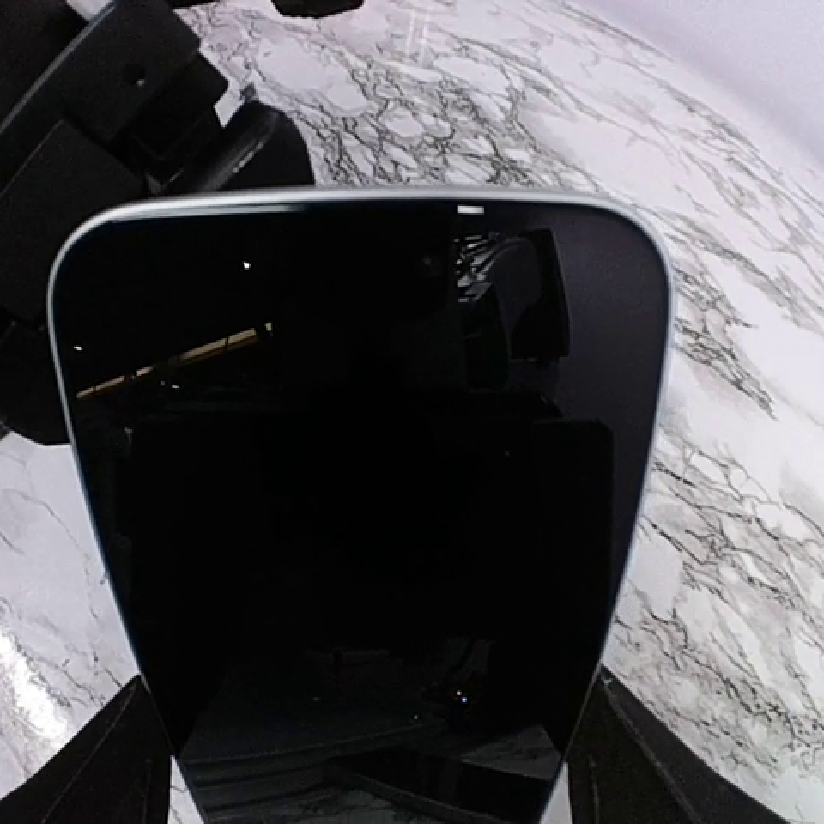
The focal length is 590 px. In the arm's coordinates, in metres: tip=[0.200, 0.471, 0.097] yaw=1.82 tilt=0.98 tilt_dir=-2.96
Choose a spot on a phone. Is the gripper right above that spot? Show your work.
Phone: at (357, 430)
Where the gripper would land: (368, 707)
Offset right in the image ~ -0.005 m
Offset up in the image ~ 0.028 m
Image right, in the arm's axes = (cos(yaw), sin(yaw)) = (cos(1.82), sin(1.82)) = (-0.247, 0.969)
Image up, in the arm's axes = (-sin(yaw), cos(yaw)) = (-0.969, -0.247)
Move = offset right * image right + offset up * image up = -0.005 * (-0.247, 0.969) + 0.028 * (-0.969, -0.247) = (-0.026, -0.012) m
Goal = tip + move = (0.200, 0.471) + (-0.026, -0.012) = (0.174, 0.459) m
Length of the move = sqrt((-0.026)**2 + (-0.012)**2) = 0.029 m
Lined up (within 0.02 m)? 0.029 >= 0.02, so no
